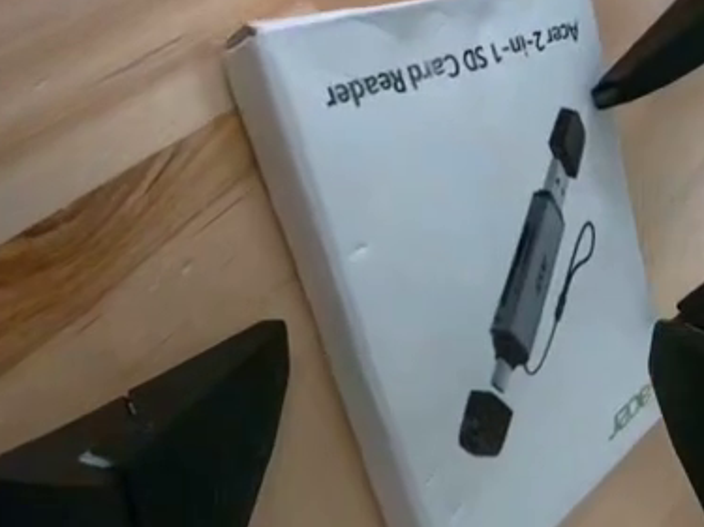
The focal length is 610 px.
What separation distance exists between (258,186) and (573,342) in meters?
0.081

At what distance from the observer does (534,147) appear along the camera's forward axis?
12.7cm

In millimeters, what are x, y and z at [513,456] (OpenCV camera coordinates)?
(35, 42, 130)

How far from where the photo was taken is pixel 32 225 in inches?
3.73

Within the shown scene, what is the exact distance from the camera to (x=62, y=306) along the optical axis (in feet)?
0.320

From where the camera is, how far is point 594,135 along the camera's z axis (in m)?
0.137

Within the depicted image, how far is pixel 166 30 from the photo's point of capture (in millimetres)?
102

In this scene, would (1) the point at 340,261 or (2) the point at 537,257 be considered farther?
(2) the point at 537,257

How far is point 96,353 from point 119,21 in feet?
0.171

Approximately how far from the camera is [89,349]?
100mm

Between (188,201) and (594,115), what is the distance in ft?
0.305

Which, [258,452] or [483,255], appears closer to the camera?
[258,452]

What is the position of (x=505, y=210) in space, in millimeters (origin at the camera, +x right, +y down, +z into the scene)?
(32, -11, 123)

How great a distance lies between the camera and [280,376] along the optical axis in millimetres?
106

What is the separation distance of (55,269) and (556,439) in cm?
10.8

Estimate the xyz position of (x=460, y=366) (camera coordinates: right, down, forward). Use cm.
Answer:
(2.2, 2.1, 12.0)

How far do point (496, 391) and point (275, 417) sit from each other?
4.9cm

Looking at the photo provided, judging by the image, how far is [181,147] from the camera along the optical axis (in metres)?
0.105

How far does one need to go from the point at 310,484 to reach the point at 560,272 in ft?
0.229

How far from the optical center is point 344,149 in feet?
0.338
